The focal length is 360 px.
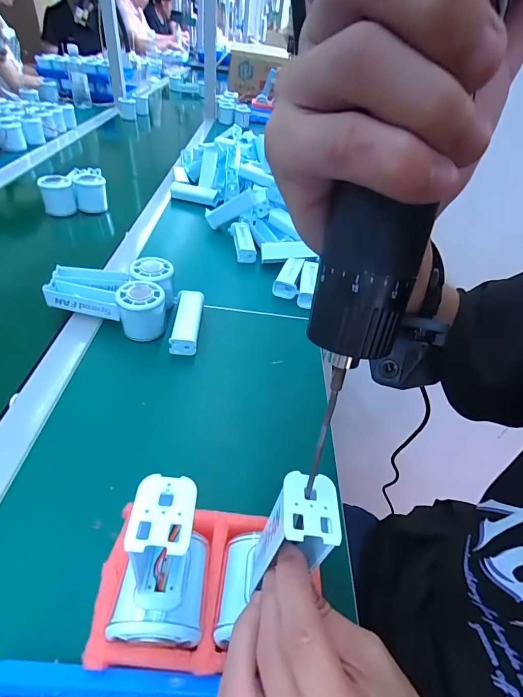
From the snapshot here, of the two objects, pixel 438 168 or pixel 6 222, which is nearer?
pixel 438 168

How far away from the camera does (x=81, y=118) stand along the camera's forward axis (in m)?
1.466

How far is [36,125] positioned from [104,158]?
0.699 meters

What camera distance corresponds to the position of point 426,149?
92 mm

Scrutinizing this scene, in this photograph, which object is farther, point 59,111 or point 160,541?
point 59,111

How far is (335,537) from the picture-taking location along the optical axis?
158 millimetres

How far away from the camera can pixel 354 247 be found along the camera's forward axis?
119mm

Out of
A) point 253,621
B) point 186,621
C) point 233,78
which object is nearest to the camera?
point 253,621

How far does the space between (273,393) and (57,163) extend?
1.170 m

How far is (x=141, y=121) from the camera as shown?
1.539 m

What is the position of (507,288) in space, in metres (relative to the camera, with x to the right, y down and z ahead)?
(0.181, -0.044, 0.265)

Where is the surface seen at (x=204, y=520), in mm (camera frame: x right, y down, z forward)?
(-43, 129, 272)

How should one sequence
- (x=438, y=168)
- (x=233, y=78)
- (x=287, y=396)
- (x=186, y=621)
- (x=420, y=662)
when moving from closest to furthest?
(x=438, y=168)
(x=186, y=621)
(x=420, y=662)
(x=287, y=396)
(x=233, y=78)

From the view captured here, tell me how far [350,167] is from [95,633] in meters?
0.280

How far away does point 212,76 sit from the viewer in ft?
5.844

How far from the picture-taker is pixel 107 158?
5.467ft

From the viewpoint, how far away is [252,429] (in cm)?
45.8

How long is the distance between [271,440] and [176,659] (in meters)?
0.251

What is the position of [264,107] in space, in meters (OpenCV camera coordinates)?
(0.016, -1.193, 1.779)

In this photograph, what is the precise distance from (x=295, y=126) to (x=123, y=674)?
298 millimetres

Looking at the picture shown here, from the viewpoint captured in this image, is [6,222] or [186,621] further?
[6,222]

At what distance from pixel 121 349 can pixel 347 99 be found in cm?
44.1

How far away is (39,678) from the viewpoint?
0.211 meters
